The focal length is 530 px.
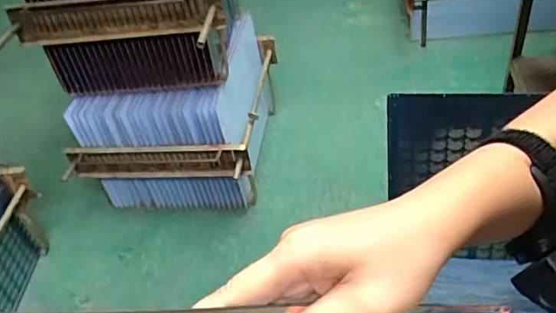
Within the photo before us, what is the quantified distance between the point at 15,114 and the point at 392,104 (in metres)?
1.43

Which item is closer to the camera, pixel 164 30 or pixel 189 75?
pixel 164 30

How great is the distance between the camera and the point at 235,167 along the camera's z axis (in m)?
1.10

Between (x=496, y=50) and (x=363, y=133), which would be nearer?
(x=363, y=133)

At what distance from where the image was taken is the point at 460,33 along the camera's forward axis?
160.7 cm

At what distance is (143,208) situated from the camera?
1.26 meters

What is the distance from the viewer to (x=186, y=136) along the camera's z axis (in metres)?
1.13

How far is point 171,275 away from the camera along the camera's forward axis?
1.11 metres

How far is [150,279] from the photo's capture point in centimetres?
111.4

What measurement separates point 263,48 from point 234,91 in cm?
15.2

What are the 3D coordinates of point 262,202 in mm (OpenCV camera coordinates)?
(-36, 106, 1223)

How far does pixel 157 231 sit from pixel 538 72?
941 mm

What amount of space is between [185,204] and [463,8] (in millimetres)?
1018

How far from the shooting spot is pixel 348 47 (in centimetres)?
176.9

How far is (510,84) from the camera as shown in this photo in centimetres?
136.6

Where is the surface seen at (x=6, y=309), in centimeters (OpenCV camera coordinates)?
(-55.0, 31.0, 109.2)

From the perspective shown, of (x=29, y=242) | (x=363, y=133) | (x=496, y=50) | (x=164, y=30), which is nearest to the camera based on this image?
(x=164, y=30)

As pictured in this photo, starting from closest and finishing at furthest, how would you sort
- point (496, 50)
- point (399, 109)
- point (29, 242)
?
point (399, 109) → point (29, 242) → point (496, 50)

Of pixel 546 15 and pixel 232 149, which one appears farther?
pixel 546 15

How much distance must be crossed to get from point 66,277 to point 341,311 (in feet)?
3.51

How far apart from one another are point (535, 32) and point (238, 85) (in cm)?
84.2

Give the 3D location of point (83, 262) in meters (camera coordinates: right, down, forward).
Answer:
(-0.433, 0.235, 1.195)

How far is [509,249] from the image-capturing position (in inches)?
13.41
